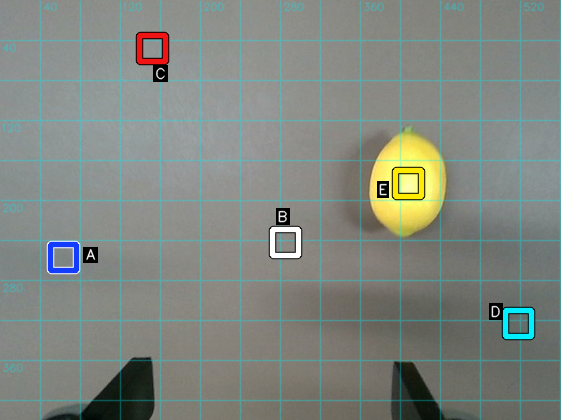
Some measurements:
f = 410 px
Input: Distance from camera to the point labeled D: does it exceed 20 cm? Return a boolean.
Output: True
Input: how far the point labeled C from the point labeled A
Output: Around 21.6 cm.
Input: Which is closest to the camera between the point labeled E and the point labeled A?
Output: The point labeled E.
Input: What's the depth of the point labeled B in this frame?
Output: Around 38.7 cm.
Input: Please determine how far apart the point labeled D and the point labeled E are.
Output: Around 18.6 cm.
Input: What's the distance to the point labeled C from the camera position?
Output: Around 38.1 cm.
